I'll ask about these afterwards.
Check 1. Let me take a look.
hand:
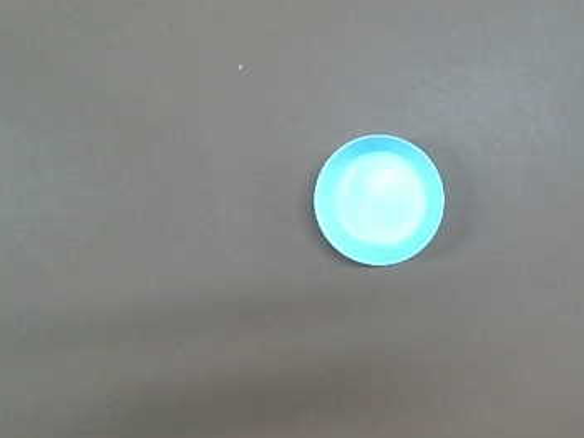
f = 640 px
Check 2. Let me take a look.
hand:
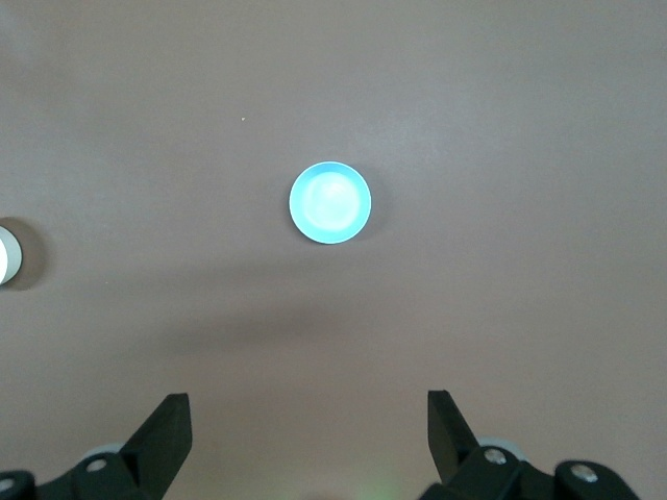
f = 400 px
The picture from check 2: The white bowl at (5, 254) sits twenty-four inches from the camera.
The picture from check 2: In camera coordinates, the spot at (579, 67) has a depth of twenty-four inches.
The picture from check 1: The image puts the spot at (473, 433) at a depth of twenty-five inches.
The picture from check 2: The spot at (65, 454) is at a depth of twenty-eight inches.
